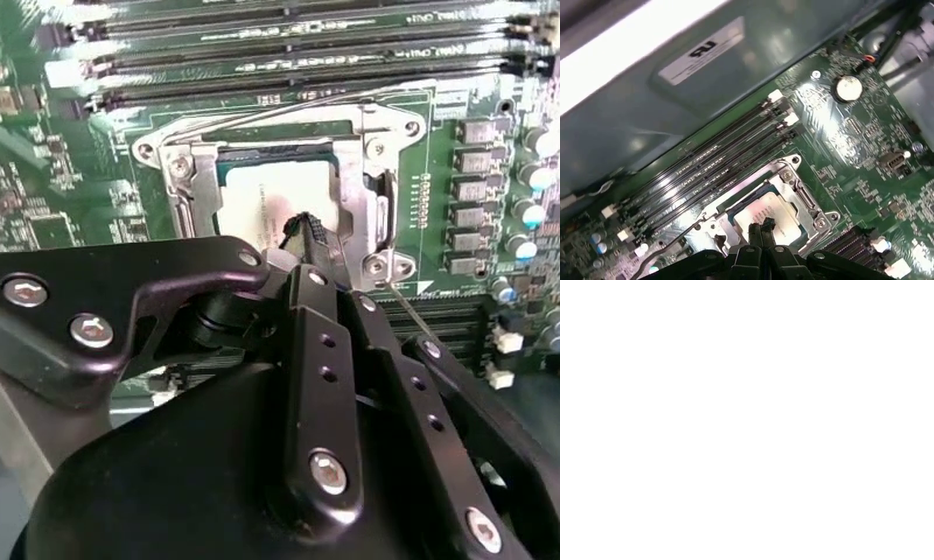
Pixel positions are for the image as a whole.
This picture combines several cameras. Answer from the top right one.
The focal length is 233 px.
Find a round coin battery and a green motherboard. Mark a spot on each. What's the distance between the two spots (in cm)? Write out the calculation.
Round coin battery: pixel (848, 88), depth ≈ 18.1 cm
Green motherboard: pixel (852, 146), depth ≈ 18.7 cm
Offset in the image plane ≈ 4.6 cm
Depth offset = 18.7 - 18.1 = 0.6 cm
Straight-line distance = √(offset in the image plane² + depth offset²) = √(4.6² + 0.6²) = 4.6 cm
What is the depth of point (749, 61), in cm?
11.5
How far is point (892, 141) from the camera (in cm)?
18.8
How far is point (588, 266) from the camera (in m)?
0.186
